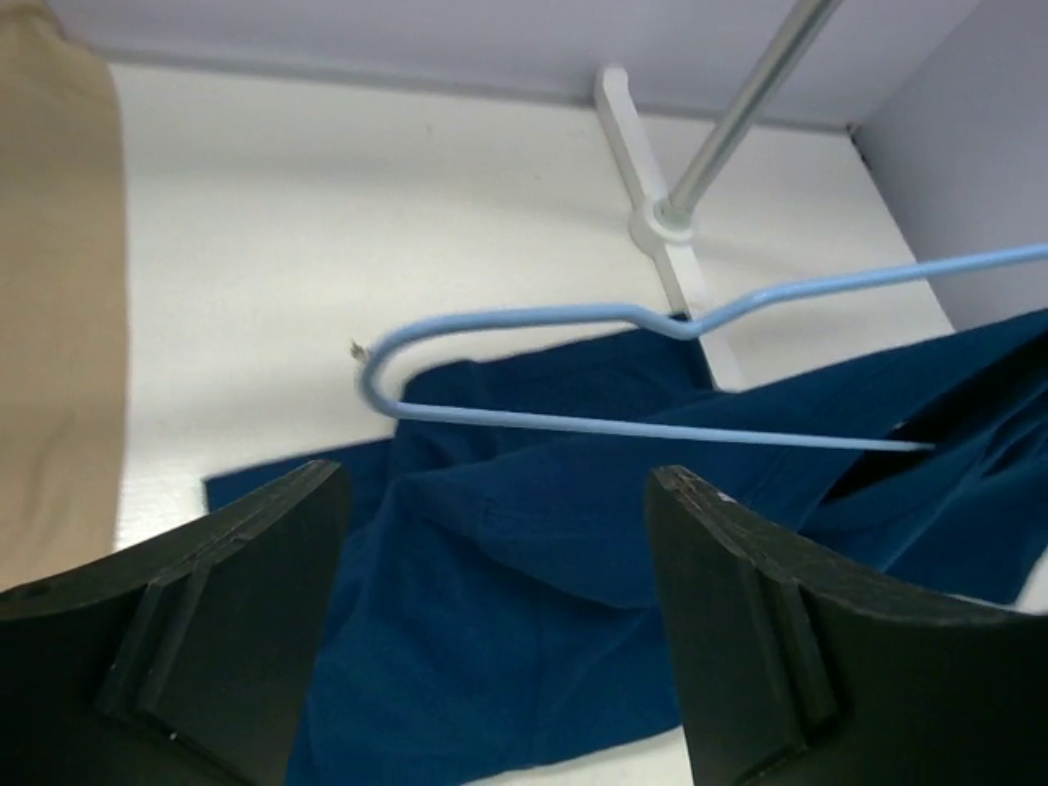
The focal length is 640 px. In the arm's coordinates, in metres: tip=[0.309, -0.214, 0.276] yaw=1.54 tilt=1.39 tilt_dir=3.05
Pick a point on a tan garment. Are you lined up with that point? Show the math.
Tan garment: pixel (63, 293)
Going straight down, the gripper lands at: (367, 623)
Error right in the picture: about -0.205 m
Error up in the picture: about 0.191 m
Picture right, in the arm's axes = (cos(yaw), sin(yaw)) = (cos(1.54), sin(1.54)) = (0.031, 1.000)
Picture up, in the arm's axes = (-sin(yaw), cos(yaw)) = (-1.000, 0.031)
Move = error right * picture right + error up * picture up = -0.205 * (0.031, 1.000) + 0.191 * (-1.000, 0.031) = (-0.197, -0.199) m
New position = tip + move = (0.309, -0.214) + (-0.197, -0.199) = (0.112, -0.413) m
Length of the move = sqrt((-0.197)^2 + (-0.199)^2) = 0.280 m
Lined up (within 0.02 m)? 0.280 >= 0.02, so no
